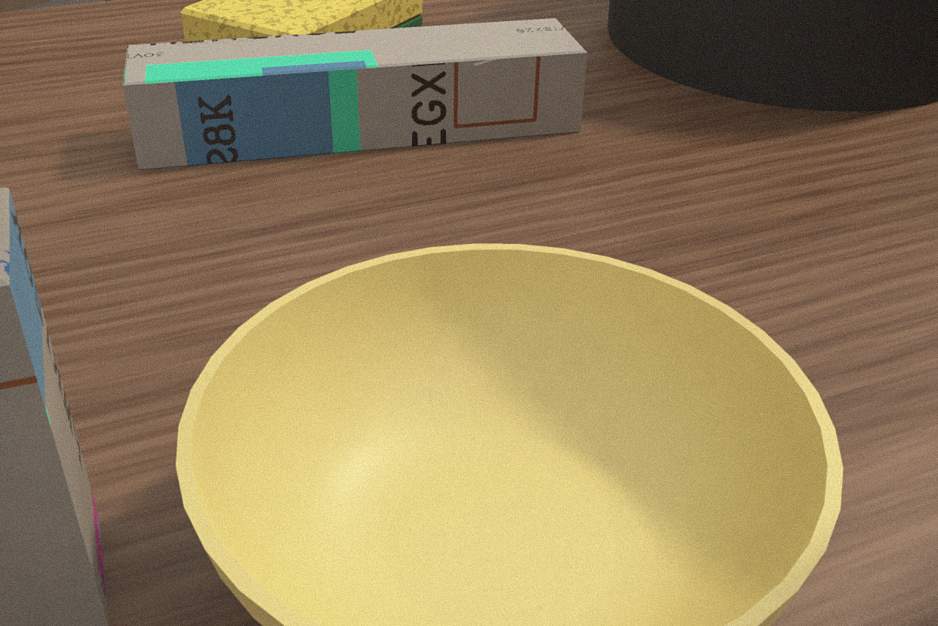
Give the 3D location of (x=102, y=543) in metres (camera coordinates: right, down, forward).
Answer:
(-0.088, 0.055, 0.242)

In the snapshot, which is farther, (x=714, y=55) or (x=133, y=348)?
(x=714, y=55)

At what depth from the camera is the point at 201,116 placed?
1.295ft

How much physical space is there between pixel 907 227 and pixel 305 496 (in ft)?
0.833

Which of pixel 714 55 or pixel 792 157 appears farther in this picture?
pixel 714 55

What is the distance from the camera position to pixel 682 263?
0.351 m

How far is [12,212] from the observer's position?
0.193 meters

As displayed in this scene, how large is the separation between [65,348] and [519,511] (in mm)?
151

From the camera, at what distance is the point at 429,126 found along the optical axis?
1.377 feet

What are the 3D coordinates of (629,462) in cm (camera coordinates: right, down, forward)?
(4.1, 3.8, 25.8)

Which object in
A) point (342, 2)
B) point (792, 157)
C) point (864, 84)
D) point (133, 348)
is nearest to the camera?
point (133, 348)

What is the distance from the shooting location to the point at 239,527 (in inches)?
8.43

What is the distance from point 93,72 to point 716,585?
39.7 cm

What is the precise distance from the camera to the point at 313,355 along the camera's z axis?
25.6 centimetres

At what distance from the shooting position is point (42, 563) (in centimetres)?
20.3

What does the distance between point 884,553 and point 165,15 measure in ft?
1.534

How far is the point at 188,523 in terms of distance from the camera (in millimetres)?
247
